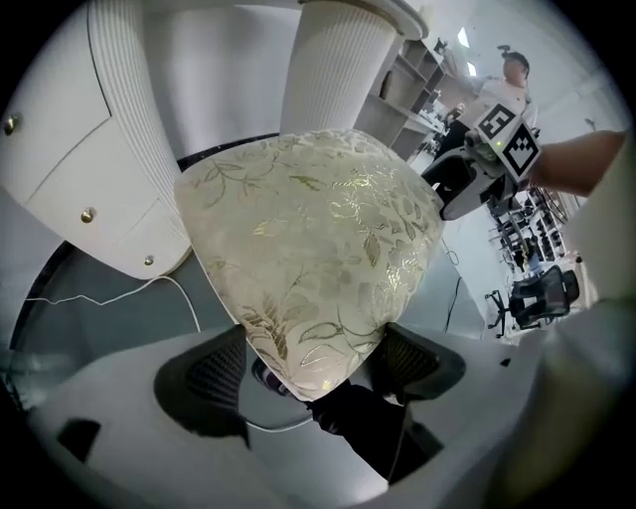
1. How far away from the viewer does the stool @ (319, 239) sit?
About 3.6 inches.
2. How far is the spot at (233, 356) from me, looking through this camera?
The camera is 2.3 inches from the spot at (233, 356).
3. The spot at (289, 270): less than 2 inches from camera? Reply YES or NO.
NO
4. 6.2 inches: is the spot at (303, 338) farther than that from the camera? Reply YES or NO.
NO
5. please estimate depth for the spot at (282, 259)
3.2 inches or so.
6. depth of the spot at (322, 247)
3.5 inches, roughly.
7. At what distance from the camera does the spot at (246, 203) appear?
3.5 inches, roughly.
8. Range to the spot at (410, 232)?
4.3 inches, roughly.
